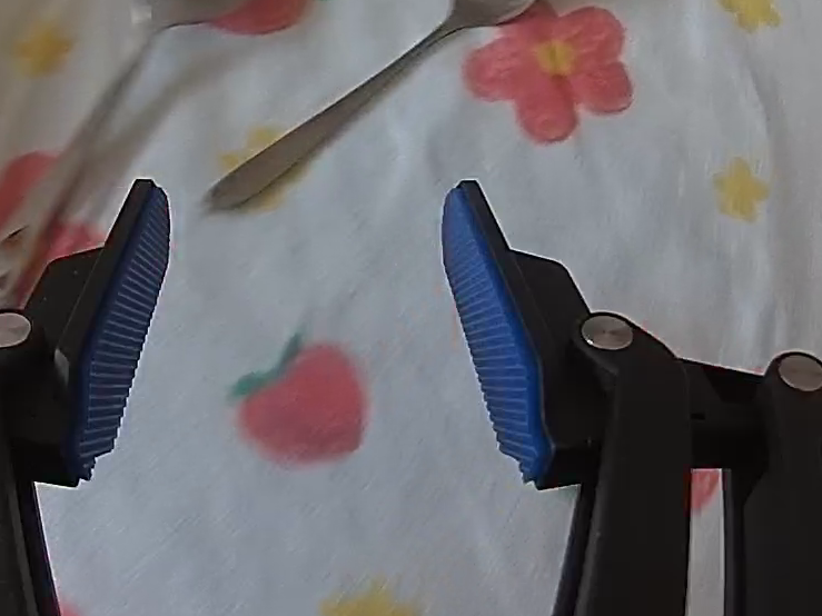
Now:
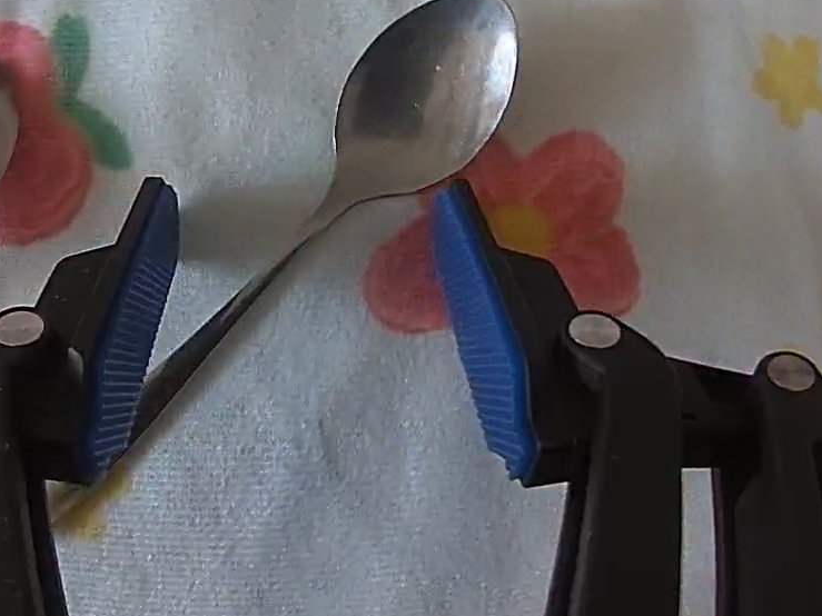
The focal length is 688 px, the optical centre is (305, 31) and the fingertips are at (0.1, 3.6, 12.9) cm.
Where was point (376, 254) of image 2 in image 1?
[470, 55]
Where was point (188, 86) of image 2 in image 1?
out of view
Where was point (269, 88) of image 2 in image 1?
out of view
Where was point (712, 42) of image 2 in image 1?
out of view
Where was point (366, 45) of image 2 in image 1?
out of view
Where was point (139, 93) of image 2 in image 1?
out of view
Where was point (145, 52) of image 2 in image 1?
out of view
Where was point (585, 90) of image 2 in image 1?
out of view
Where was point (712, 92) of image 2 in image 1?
[688, 0]
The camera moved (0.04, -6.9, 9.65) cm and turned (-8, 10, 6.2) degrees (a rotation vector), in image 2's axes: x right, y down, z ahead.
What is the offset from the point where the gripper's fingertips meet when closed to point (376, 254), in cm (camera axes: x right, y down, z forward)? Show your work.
In image 1: (470, 55)
Lens distortion: small
Corrected for the turn = (470, 55) rotated by (8, -10, -6.2) degrees = (344, -52)
Shift in y = -52 - 254 = -306 px
Pixels from centre = -52 - 31 = -83 px
Depth = (focal length * move down - pixels from centre * move ahead) / shift = (688 * (-6.9) - (-83) * 9.65) / (-306) = (-4747.2 - (-800.95)) / (-306) = -3946.25 / (-306) = 12.9 cm
Right of the camera ≈ 1.4 cm
Down from the camera ≈ 4.4 cm
Offset = (right, down, depth) - fingertips = (1.4, 4.4, 12.9) - (0.1, 3.6, 12.9) = (1.3, 0.8, 0.0) cm
Would closing now pinch that exact spot? yes
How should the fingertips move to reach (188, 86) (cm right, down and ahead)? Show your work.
In image 1: out of view, so can't triangulate
Estimated depth ≈ 13.8 cm
Right of the camera = (x - centre x) * depth / focal length = (188 - 305) * 13.8 / 688 = -2.3 cm
Down from the camera = (y - centre y) * depth / focal length = (86 - 31) * 13.8 / 688 = 1.1 cm
Offset = (right, down, depth) - fingertips = (-2.3, 1.1, 13.8) - (0.1, 3.6, 12.9) = (-2.4, -2.5, 0.9) cm
Would closing now pinch that exact spot? no
